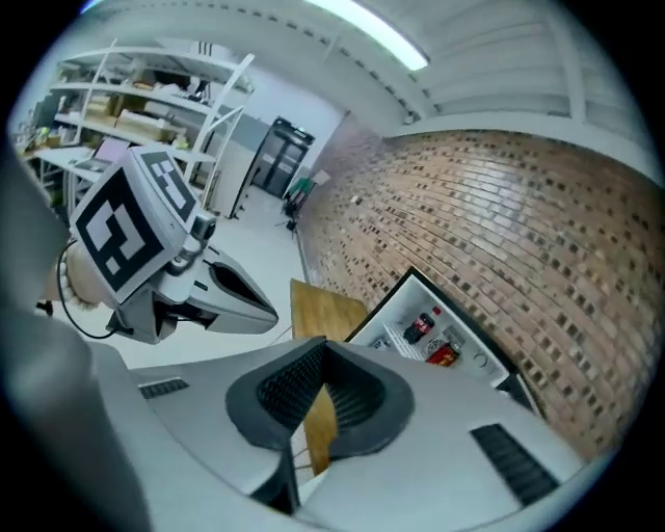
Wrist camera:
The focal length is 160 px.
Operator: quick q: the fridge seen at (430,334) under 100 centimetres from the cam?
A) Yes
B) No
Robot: A)
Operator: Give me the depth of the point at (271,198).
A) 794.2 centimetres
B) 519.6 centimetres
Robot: B)
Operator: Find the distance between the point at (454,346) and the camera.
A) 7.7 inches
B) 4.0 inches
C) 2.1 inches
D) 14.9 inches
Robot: D)
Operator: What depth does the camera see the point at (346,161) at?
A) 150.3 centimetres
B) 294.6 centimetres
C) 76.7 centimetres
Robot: B)
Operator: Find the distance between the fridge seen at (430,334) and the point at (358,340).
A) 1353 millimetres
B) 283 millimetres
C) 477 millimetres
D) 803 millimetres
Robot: B)
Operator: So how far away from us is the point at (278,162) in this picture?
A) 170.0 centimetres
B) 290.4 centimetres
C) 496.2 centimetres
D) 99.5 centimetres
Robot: C)
